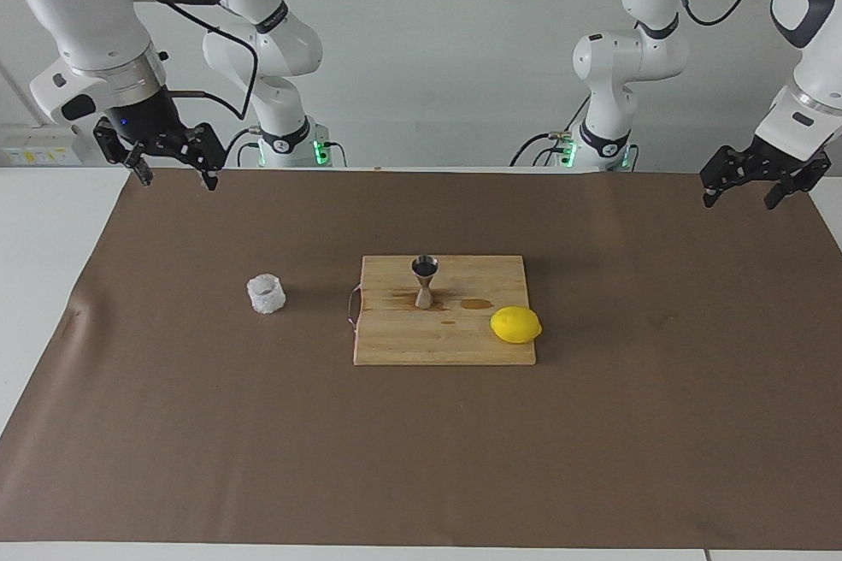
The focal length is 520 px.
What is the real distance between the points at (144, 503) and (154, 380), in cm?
20.8
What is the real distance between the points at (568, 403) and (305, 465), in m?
0.455
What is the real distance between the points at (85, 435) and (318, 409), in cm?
38.1
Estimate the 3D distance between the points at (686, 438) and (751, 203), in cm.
61.9
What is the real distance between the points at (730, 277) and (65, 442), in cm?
126.1
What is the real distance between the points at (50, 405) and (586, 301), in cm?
98.5
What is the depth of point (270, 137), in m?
1.279
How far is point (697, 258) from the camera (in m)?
1.101
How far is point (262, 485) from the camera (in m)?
0.830
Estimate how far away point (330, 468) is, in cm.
84.6
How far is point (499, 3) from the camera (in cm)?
155.6
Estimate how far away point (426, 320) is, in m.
0.991
